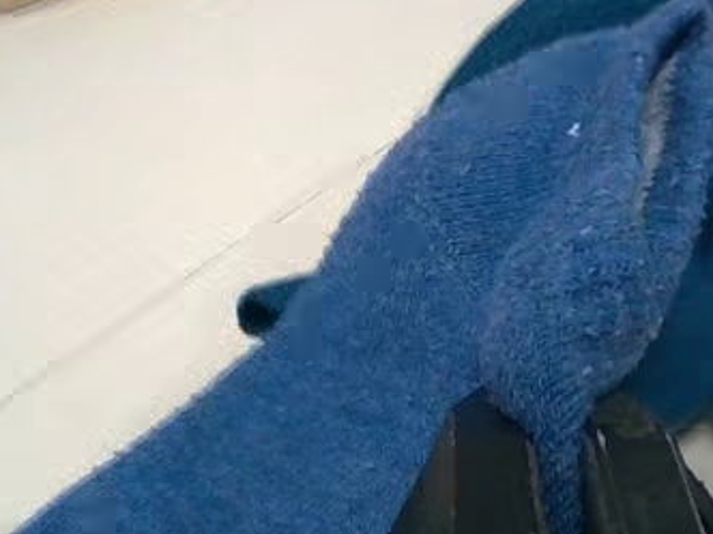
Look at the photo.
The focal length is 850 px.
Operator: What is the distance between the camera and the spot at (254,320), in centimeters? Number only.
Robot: 16.7
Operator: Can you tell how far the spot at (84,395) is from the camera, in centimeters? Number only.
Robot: 16.5
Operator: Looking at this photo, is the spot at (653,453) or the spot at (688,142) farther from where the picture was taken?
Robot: spot at (688,142)
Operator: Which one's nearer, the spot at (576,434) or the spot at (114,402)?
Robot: spot at (576,434)
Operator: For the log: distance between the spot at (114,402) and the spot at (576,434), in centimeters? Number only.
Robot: 10.8
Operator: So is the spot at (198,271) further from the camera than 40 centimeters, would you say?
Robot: nope
